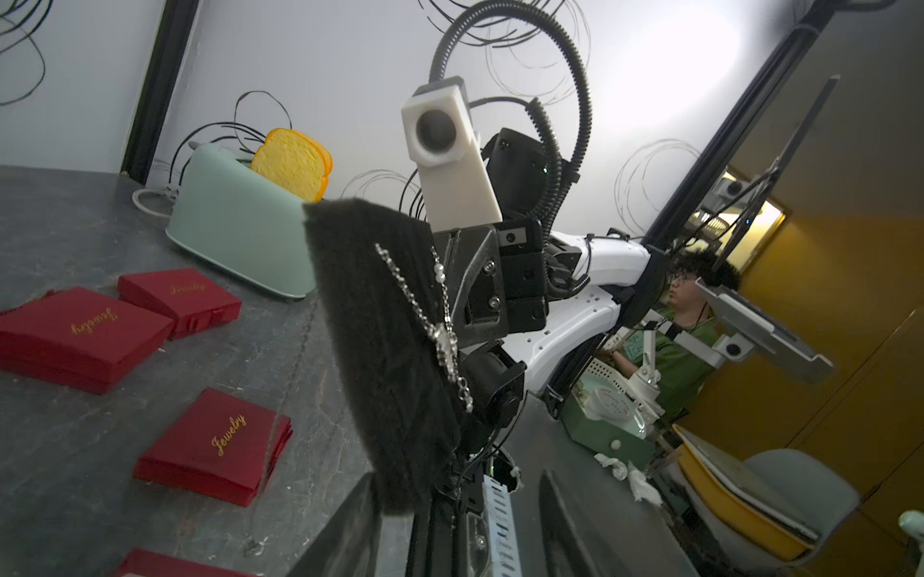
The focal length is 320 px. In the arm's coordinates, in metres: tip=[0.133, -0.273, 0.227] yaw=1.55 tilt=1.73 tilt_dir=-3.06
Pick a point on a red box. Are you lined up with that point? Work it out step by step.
Red box: at (215, 445)
Going straight down, the gripper lands: below the picture
Offset right in the picture ≈ -0.122 m
Offset up in the picture ≈ 0.153 m
Picture right, in the arm's axes = (cos(yaw), sin(yaw)) = (cos(1.55), sin(1.55)) = (0.021, 1.000)
Picture up, in the arm's axes = (-sin(yaw), cos(yaw)) = (-1.000, 0.021)
Move = offset right × picture right + offset up × picture up = -0.122 × (0.021, 1.000) + 0.153 × (-1.000, 0.021) = (-0.156, -0.119) m
Goal = tip + move = (0.133, -0.273) + (-0.156, -0.119) = (-0.023, -0.392) m
Length of the move = √((-0.156)² + (-0.119)²) = 0.196 m
Lined up (within 0.02 m)? 0.196 ≥ 0.02, so no
